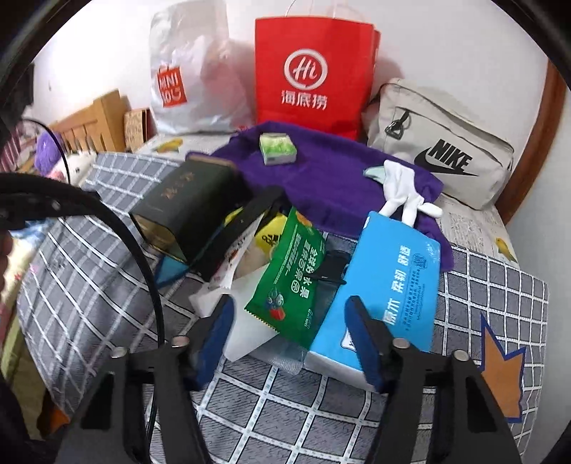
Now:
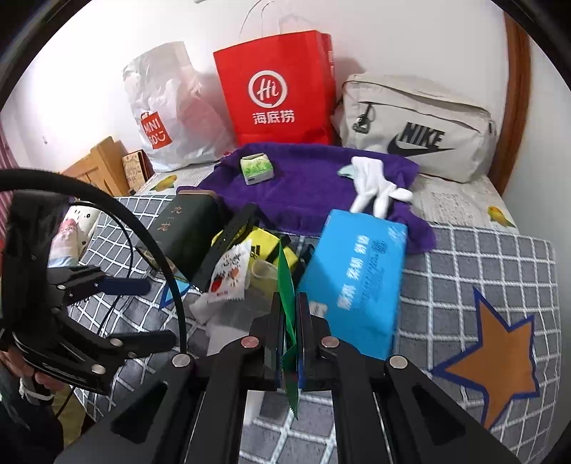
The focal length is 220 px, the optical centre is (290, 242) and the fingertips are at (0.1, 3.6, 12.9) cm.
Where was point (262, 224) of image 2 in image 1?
[285, 211]
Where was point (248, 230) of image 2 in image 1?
[271, 215]
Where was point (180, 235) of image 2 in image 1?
[188, 205]
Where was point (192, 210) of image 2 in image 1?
[206, 180]
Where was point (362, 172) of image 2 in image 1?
[393, 178]
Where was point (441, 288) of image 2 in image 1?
[455, 310]
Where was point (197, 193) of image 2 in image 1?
[213, 162]
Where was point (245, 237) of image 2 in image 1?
[267, 223]
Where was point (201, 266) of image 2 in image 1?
[205, 247]
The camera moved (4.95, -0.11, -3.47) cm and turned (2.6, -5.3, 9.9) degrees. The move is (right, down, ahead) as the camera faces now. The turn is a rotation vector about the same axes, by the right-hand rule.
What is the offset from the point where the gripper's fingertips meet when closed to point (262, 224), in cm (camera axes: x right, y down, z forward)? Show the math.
In image 1: (285, 211)
Lens distortion: small
Without the rotation = (285, 211) rotated by (-2.6, 5.3, -9.9) degrees = (301, 221)
Parallax in x = 301 − 262 = 39 px
Pixels from centre = 301 − 290 = 11 px
Depth = (focal length × move right − pixels from centre × move ahead) ÷ parallax = (220 × 4.95 − 11 × (-3.47)) ÷ 39 = (1089 − (-38.17)) ÷ 39 = 1127.17 ÷ 39 = 28.9 cm
Right of the camera = (x − centre x) × depth ÷ focal length = (262 − 290) × 28.9 ÷ 220 = -3.7 cm
Down from the camera = (y − centre y) × depth ÷ focal length = (224 − 242) × 28.9 ÷ 220 = -2.4 cm
Offset = (right, down, depth) − fingertips = (-3.7, -2.4, 28.9) − (0.1, 3.6, 12.9) = (-3.8, -6.0, 16.0) cm
Between the fingers? no
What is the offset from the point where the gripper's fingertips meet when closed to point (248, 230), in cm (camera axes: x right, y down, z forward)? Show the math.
In image 1: (271, 215)
Lens distortion: small
Without the rotation = (271, 215) rotated by (-2.6, 5.3, -9.9) degrees = (288, 227)
Parallax in x = 288 − 248 = 40 px
Pixels from centre = 288 − 290 = -2 px
Depth = (focal length × move right − pixels from centre × move ahead) ÷ parallax = (220 × 4.95 − (-2) × (-3.47)) ÷ 40 = (1089 − 6.94) ÷ 40 = 1082.06 ÷ 40 = 27.1 cm
Right of the camera = (x − centre x) × depth ÷ focal length = (248 − 290) × 27.1 ÷ 220 = -5.2 cm
Down from the camera = (y − centre y) × depth ÷ focal length = (230 − 242) × 27.1 ÷ 220 = -1.5 cm
Offset = (right, down, depth) − fingertips = (-5.2, -1.5, 27.1) − (0.1, 3.6, 12.9) = (-5.3, -5.1, 14.2) cm
Between the fingers? no
